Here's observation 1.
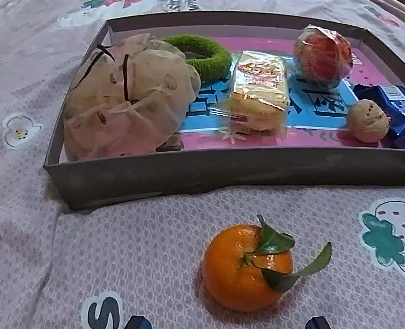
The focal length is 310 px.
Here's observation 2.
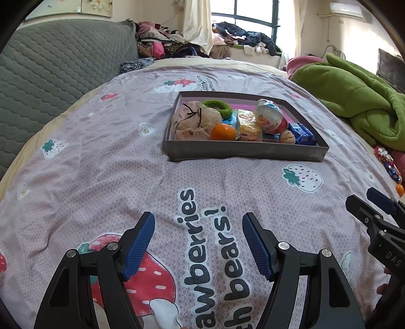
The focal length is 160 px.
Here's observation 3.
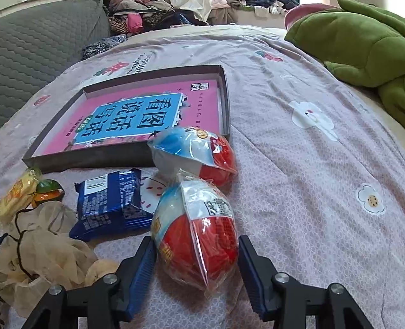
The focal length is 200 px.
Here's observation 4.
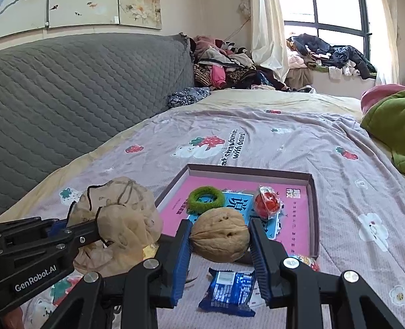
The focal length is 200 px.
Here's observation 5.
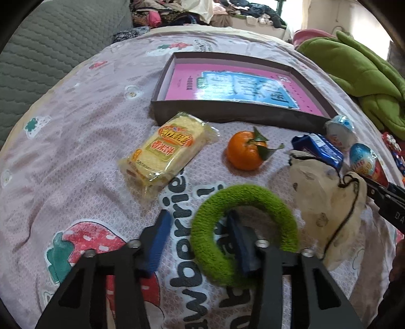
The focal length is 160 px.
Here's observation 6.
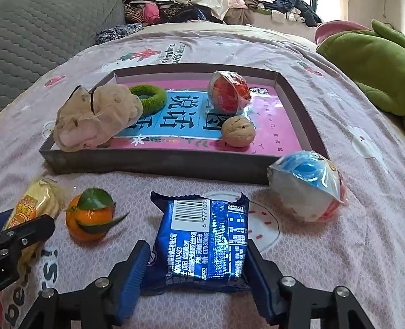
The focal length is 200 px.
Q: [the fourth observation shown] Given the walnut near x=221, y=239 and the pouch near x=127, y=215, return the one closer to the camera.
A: The nearer to the camera, of the walnut near x=221, y=239 and the pouch near x=127, y=215, is the walnut.
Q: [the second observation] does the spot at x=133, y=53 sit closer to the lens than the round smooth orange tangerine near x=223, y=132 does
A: no
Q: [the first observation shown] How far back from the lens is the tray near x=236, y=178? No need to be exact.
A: From where the picture was taken, the tray near x=236, y=178 is about 17 cm away.
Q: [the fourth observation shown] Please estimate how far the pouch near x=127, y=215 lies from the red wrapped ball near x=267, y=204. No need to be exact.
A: Straight-line distance, the pouch near x=127, y=215 to the red wrapped ball near x=267, y=204: 23 cm.
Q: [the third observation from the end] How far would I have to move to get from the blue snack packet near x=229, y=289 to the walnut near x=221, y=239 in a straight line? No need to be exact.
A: The actual distance between the blue snack packet near x=229, y=289 and the walnut near x=221, y=239 is close to 16 cm.
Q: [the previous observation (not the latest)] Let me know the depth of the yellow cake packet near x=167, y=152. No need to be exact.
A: The camera's distance to the yellow cake packet near x=167, y=152 comes out to 13 cm.
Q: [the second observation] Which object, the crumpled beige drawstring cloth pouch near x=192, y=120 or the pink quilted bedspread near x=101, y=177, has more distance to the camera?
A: Between the crumpled beige drawstring cloth pouch near x=192, y=120 and the pink quilted bedspread near x=101, y=177, the more distant from the lens is the crumpled beige drawstring cloth pouch.
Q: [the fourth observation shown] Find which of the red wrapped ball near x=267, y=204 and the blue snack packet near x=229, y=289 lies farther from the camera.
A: When the red wrapped ball near x=267, y=204 and the blue snack packet near x=229, y=289 are compared by camera distance, the farther is the red wrapped ball.
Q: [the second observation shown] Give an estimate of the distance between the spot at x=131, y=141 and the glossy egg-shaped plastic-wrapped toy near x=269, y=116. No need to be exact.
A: The estimated distance from the glossy egg-shaped plastic-wrapped toy near x=269, y=116 to the spot at x=131, y=141 is 24 cm.
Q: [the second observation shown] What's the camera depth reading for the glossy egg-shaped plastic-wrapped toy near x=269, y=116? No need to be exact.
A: In camera coordinates, the glossy egg-shaped plastic-wrapped toy near x=269, y=116 has a depth of 23 cm.
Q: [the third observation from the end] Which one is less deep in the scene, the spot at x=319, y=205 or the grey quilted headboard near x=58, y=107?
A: Between the spot at x=319, y=205 and the grey quilted headboard near x=58, y=107, the lens is nearest to the spot at x=319, y=205.
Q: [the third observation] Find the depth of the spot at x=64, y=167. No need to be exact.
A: The spot at x=64, y=167 sits 21 cm from the camera.
